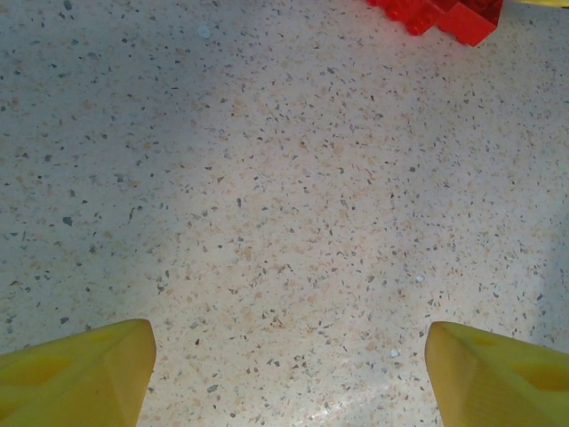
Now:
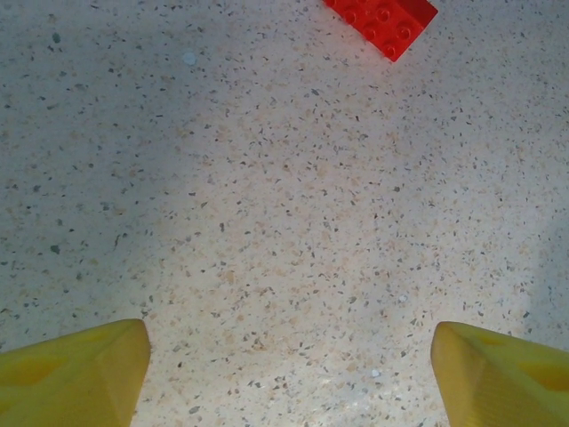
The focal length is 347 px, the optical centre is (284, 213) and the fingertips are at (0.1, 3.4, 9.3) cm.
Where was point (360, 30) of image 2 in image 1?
[375, 10]
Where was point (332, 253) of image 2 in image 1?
[349, 232]
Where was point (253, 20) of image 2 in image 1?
out of view
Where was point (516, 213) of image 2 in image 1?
[529, 197]
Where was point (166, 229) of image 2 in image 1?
[182, 203]
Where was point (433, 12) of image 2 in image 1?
out of view
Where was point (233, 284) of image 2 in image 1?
[251, 260]
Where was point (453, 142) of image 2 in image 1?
[466, 125]
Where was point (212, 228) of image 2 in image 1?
[229, 203]
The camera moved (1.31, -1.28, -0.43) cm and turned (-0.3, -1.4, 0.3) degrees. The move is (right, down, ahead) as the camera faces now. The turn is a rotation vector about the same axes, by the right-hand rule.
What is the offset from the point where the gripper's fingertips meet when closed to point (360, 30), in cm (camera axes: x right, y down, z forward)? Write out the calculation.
In image 1: (375, 10)
Lens distortion: small
Corrected for the turn = (375, 10) rotated by (0.3, 1.4, -0.3) degrees = (383, 6)
Disparity in y = 6 - 30 = -24 px
Pixels from centre = 6 - 213 = -207 px
Depth = (focal length × move down - pixels from centre × move ahead) / disparity = (347 × (-1.28) - (-207) × (-0.43)) / (-24) = (-444.16 - 89.01) / (-24) = -533.17 / (-24) = 22.2 cm
Right of the camera = (x - centre x) × depth / focal length = (360 - 284) × 22.2 / 347 = 4.9 cm
Down from the camera = (y - centre y) × depth / focal length = (30 - 213) × 22.2 / 347 = -11.7 cm
Offset = (right, down, depth) - fingertips = (4.9, -11.7, 22.2) - (0.1, 3.4, 9.3) = (4.8, -15.1, 12.9) cm
If I closed now, would that point be between the fingertips? no
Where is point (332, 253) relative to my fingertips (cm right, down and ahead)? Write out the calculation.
In image 1: (349, 232)
Lens distortion: small
Corrected for the turn = (349, 232) rotated by (0.3, 1.4, -0.3) degrees = (358, 230)
Disparity in x = 358 - 332 = 26 px
Pixels from centre = 358 - 284 = 74 px
Depth = (focal length × move right - pixels from centre × move ahead) / disparity = (347 × 1.31 - 74 × (-0.43)) / 26 = (454.57 - (-31.82)) / 26 = 486.39 / 26 = 18.7 cm
Right of the camera = (x - centre x) × depth / focal length = (332 - 284) × 18.7 / 347 = 2.6 cm
Down from the camera = (y - centre y) × depth / focal length = (253 - 213) × 18.7 / 347 = 2.2 cm
Offset = (right, down, depth) - fingertips = (2.6, 2.2, 18.7) - (0.1, 3.4, 9.3) = (2.5, -1.2, 9.4) cm
If I closed now, would that point be between the fingertips? no
